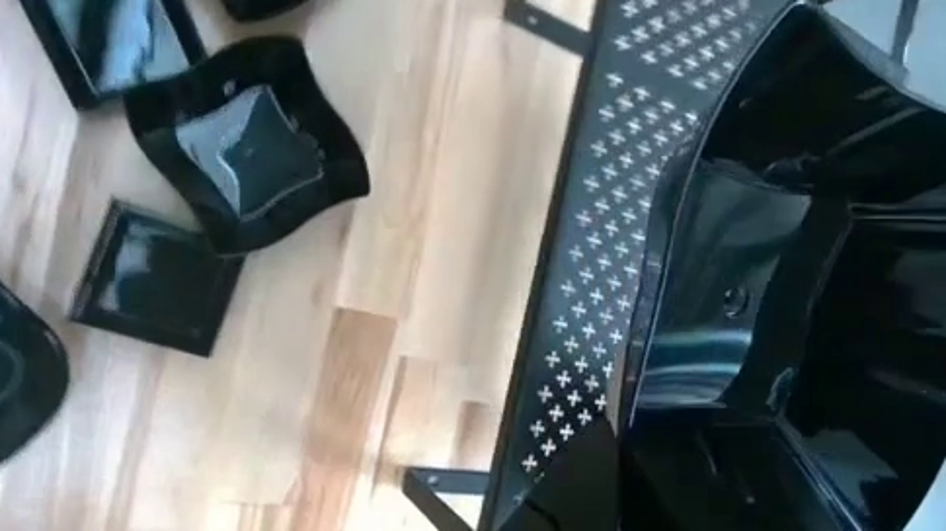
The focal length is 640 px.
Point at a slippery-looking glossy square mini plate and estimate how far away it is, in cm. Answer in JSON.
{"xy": [155, 289], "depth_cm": 30.8}
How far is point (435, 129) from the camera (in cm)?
38.1
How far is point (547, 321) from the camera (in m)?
0.279
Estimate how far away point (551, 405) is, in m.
0.286
